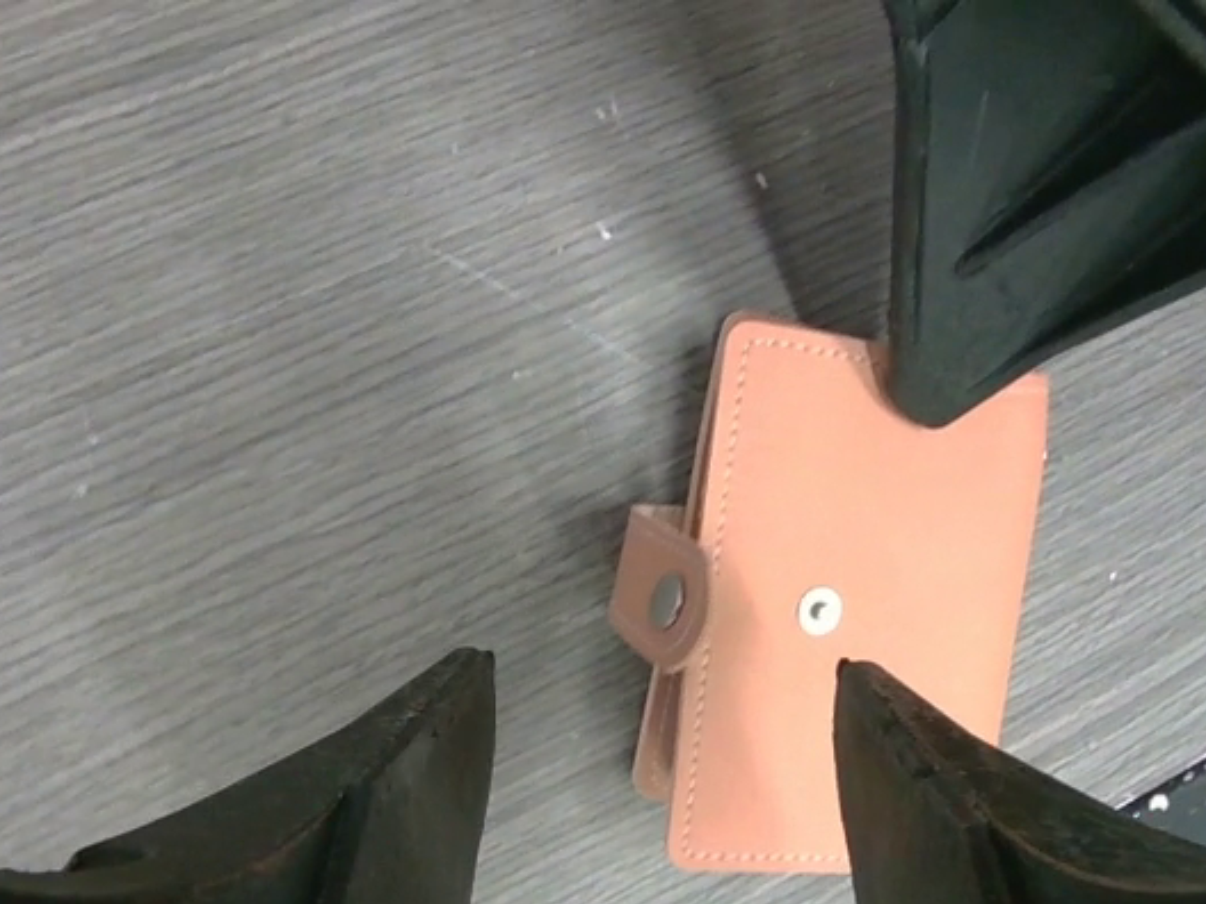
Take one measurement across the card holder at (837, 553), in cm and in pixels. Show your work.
True size ≈ 10.3 cm
Opposite edges: (767, 871), (863, 344)
Size in the image = √((863 − 767)² + (871 − 344)²) = 536 px
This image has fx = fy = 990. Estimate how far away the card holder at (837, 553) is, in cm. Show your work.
Distance from the camera = focal length × true size / size in the image = 990 × 10.3 / 536 = 19.0 cm
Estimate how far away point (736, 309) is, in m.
0.203
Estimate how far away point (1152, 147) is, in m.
0.137
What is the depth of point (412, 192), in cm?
18.4
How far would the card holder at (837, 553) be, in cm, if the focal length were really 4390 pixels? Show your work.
Distance from the camera = focal length × true size / size in the image = 4390 × 10.3 / 536 = 84.4 cm
